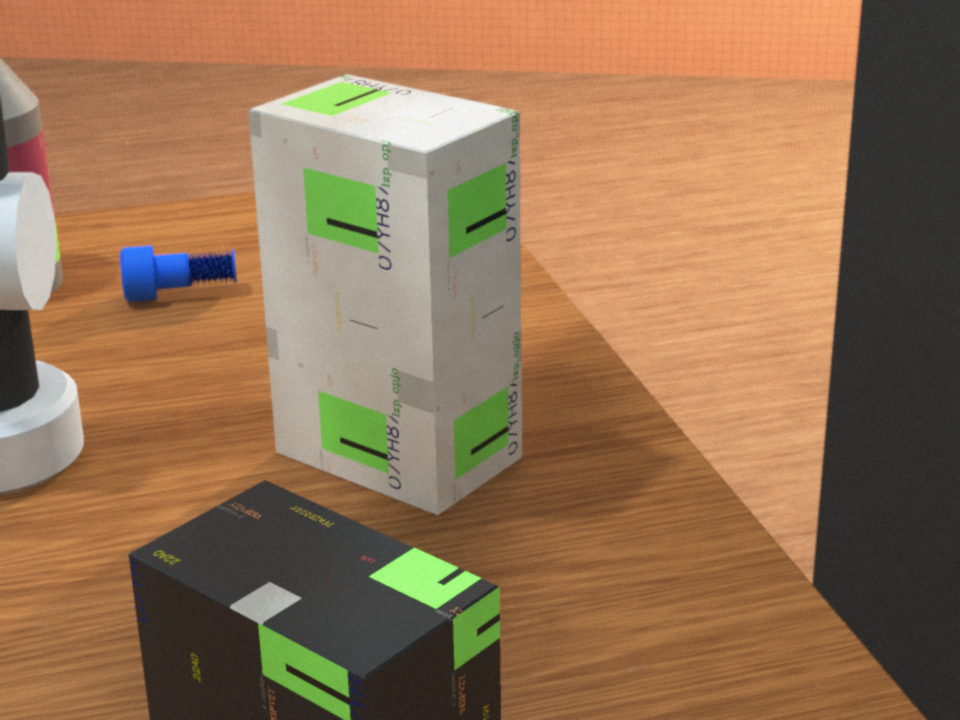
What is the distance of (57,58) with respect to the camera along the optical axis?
3633 mm

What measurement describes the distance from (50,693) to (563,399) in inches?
12.19

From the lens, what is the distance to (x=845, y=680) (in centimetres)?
63.1

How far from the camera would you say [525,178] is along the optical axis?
114.43 inches

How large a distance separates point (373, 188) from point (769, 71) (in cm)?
283.9

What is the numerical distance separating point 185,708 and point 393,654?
10.6 cm

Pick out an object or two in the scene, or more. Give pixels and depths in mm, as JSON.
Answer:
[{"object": "bolt", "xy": [169, 271], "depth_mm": 946}]

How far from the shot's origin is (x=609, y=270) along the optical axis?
2.537 meters

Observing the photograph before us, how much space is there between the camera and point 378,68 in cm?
352.4

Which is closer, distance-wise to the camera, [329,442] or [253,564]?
[253,564]

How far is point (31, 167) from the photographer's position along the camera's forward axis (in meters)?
0.934

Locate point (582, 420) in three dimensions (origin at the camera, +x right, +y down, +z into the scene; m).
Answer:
(0.050, 0.030, 0.819)

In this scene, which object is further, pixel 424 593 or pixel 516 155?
pixel 516 155

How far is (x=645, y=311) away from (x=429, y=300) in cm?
172.6

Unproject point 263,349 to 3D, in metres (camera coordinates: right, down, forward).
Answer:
(-0.116, -0.006, 0.897)

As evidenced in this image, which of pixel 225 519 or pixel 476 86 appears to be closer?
pixel 225 519

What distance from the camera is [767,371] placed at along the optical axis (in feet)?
7.295

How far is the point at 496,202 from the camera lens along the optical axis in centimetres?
71.5
